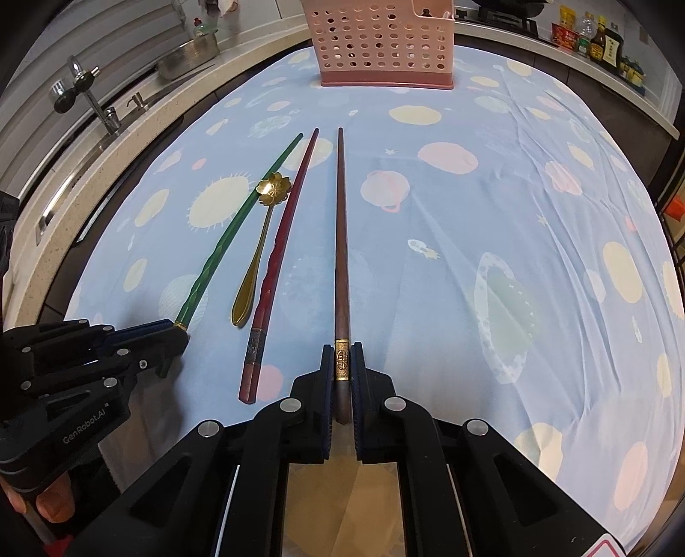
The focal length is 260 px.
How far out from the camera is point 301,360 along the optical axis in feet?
0.417

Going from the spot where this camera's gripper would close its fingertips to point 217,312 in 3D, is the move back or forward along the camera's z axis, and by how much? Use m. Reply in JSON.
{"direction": "forward", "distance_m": 0.019}

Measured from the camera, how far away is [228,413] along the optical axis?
11.8 cm

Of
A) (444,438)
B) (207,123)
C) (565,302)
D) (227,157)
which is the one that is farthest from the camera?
(207,123)

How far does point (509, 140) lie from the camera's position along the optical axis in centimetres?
18.4

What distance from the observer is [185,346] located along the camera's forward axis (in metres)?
0.139

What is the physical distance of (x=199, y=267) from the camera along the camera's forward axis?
6.62 inches

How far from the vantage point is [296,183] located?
18.8 cm

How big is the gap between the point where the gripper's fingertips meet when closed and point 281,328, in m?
0.038

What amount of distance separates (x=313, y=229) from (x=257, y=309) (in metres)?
0.061

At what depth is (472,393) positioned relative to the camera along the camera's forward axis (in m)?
0.106

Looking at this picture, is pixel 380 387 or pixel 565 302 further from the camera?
pixel 565 302

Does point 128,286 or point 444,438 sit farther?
point 128,286

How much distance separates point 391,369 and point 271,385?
0.193 feet

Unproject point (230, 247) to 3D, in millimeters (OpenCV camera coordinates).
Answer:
(-78, -28, 170)

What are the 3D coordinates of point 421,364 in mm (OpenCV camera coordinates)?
(36, 36, 117)

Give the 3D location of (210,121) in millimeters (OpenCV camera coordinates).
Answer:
(-199, -249, 302)

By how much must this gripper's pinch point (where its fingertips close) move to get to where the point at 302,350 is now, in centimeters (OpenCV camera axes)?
(-2.2, -0.6, 0.0)

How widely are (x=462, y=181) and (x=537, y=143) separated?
0.124m

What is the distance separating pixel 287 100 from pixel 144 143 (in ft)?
0.833

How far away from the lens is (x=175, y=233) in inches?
7.57

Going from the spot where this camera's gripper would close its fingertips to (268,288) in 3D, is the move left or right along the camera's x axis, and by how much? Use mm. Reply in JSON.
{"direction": "left", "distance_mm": 44}

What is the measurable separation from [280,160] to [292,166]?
1.8 cm

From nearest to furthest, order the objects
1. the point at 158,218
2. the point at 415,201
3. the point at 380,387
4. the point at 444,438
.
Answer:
the point at 444,438 < the point at 380,387 < the point at 415,201 < the point at 158,218

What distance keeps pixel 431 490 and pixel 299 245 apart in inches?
5.69

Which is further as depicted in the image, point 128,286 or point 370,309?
point 128,286

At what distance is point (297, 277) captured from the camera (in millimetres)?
150
